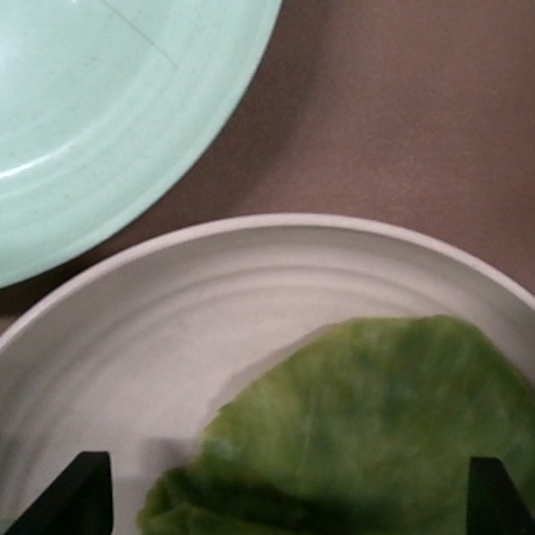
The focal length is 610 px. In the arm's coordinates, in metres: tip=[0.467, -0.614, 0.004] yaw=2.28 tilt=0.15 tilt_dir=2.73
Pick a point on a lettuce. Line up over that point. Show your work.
Lettuce: pixel (357, 454)
Where the gripper would land: (291, 486)
Error right in the image ≈ 0.017 m
Error up in the image ≈ 0.011 m
Image right, in the arm's axes = (cos(yaw), sin(yaw)) = (cos(2.28), sin(2.28)) = (-0.651, 0.759)
Image up, in the arm's axes = (-sin(yaw), cos(yaw)) = (-0.759, -0.651)
Move = error right · image right + error up · image up = 0.017 · (-0.651, 0.759) + 0.011 · (-0.759, -0.651) = (-0.019, 0.006) m
New position = tip + move = (0.467, -0.614) + (-0.019, 0.006) = (0.448, -0.608) m
Length of the move = √((-0.019)² + 0.006²) = 0.01992 m
Already lined up (within 0.02 m)? 0.01992 < 0.02, so yes
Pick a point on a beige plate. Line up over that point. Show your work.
Beige plate: pixel (294, 253)
Where the gripper would land: (291, 486)
Error right in the image ≈ 0.002 m
Error up in the image ≈ 0.063 m
Image right, in the arm's axes = (cos(yaw), sin(yaw)) = (cos(2.28), sin(2.28)) = (-0.651, 0.759)
Image up, in the arm's axes = (-sin(yaw), cos(yaw)) = (-0.759, -0.651)
Move = error right · image right + error up · image up = 0.002 · (-0.651, 0.759) + 0.063 · (-0.759, -0.651) = (-0.049, -0.039) m
New position = tip + move = (0.467, -0.614) + (-0.049, -0.039) = (0.418, -0.653) m
Length of the move = √((-0.049)² + (-0.039)²) = 0.063 m
Already lined up (within 0.02 m)? 0.063 ≥ 0.02, so no
